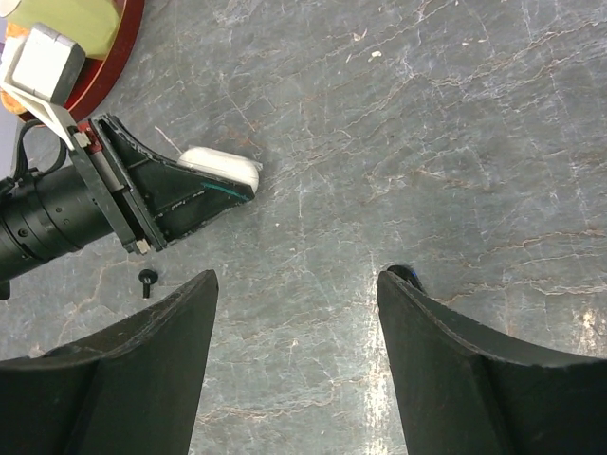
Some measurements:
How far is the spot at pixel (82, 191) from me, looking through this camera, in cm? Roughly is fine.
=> 25 centimetres
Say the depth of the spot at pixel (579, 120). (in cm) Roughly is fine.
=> 21 centimetres
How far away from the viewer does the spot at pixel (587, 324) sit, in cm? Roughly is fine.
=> 20 centimetres
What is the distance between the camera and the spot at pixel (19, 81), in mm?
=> 224 millimetres
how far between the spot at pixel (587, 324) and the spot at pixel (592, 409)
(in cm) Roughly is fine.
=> 20 centimetres
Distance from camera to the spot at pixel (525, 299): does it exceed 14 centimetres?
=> yes
